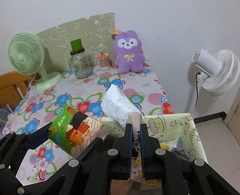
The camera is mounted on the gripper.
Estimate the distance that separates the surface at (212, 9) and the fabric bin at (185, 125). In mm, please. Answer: 742
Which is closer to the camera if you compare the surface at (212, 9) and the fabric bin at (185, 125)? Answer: fabric bin at (185, 125)
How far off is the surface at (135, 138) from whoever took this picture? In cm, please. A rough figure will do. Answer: 11
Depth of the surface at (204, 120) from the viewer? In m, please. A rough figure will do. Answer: 1.05
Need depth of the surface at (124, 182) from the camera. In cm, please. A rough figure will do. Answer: 18
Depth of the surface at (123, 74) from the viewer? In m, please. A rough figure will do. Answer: 0.55
